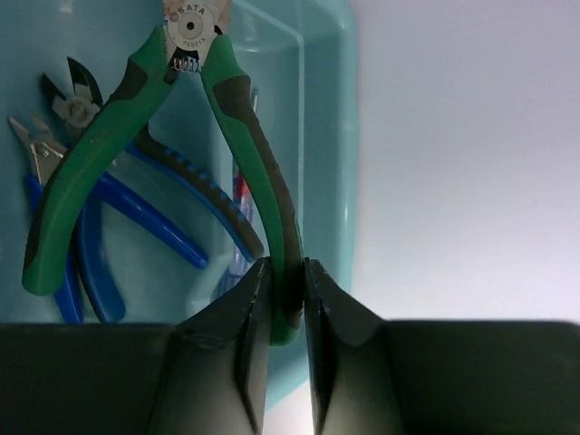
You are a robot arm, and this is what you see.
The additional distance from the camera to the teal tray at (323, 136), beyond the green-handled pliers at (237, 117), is 17.7 cm.
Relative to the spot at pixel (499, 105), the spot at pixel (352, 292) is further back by 8.5 cm.
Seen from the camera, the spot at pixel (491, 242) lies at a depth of 25.8 cm.
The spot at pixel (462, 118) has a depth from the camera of 25.9 cm.
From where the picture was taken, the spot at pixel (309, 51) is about 29.3 cm away.
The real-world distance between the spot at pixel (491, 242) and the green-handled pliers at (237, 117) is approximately 22.2 cm.
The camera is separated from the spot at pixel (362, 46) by 29.5 cm.
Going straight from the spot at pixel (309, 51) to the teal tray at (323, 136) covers 7.1 cm.
